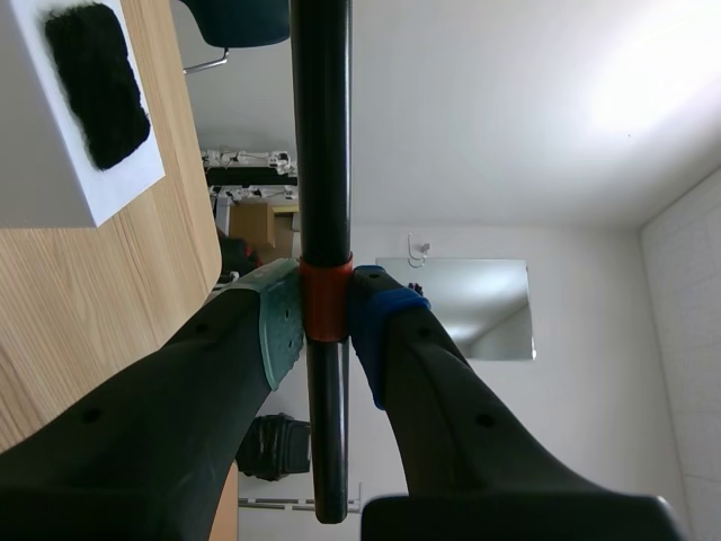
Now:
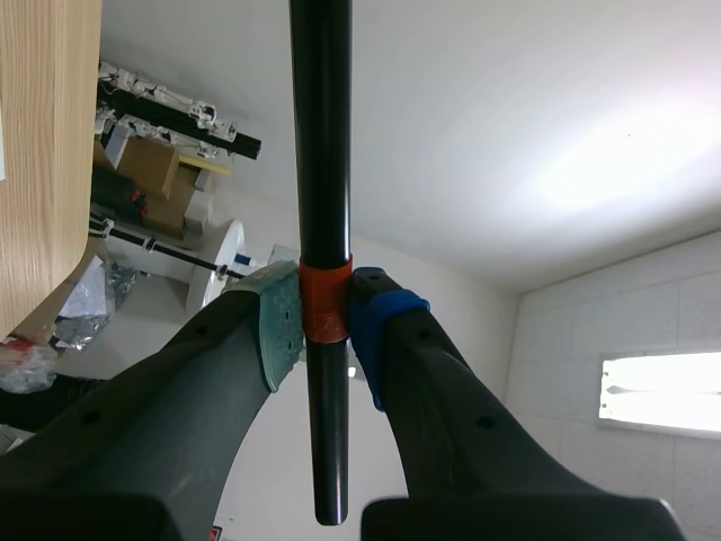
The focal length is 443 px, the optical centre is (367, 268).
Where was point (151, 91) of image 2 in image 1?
[235, 159]
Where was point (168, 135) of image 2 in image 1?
[258, 191]
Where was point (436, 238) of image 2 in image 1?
[525, 200]
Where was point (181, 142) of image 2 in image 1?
[270, 193]
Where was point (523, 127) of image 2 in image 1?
[566, 57]
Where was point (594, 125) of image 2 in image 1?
[640, 23]
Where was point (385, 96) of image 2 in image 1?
[425, 83]
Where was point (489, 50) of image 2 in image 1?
out of view
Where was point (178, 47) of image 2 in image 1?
[244, 115]
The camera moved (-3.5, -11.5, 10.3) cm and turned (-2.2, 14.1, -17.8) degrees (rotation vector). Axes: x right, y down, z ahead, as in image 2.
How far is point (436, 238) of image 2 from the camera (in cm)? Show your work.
Match in image 1: (525, 200)
Lens distortion: small
Without the rotation = (525, 200) rotated by (2.2, -14.1, 17.8) degrees = (427, 220)
Shift in y = 220 - 238 = -18 px
Pixels from centre = 220 - 268 = -48 px
Depth = (focal length * move down - pixels from centre * move ahead) / shift = (443 * (-11.5) - (-48) * 10.3) / (-18) = (-5094.5 - (-494.4)) / (-18) = -4600.1 / (-18) = 255.6 cm
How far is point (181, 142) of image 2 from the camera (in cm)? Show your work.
Match in image 1: (270, 193)
Lens distortion: small
Without the rotation = (270, 193) rotated by (2.2, -14.1, 17.8) degrees = (181, 122)
Shift in y = 122 - 142 = -20 px
Pixels from centre = 122 - 268 = -146 px
Depth = (focal length * move down - pixels from centre * move ahead) / shift = (443 * (-11.5) - (-146) * 10.3) / (-20) = (-5094.5 - (-1503.8)) / (-20) = -3590.7 / (-20) = 179.5 cm
